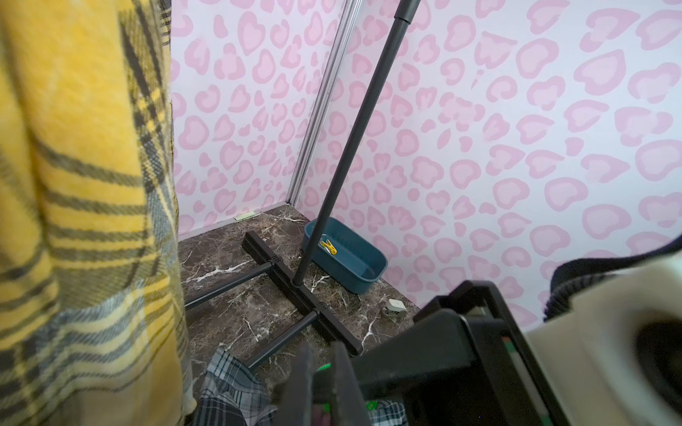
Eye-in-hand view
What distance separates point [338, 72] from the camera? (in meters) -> 0.805m or so.
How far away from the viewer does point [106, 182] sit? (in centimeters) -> Roughly 5.9cm from the viewpoint.
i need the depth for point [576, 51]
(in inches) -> Approximately 21.8in.
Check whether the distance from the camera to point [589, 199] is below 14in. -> No
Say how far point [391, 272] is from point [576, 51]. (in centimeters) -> Straight line: 65.2cm.
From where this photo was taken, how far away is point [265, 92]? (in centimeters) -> Depth: 65.4cm.
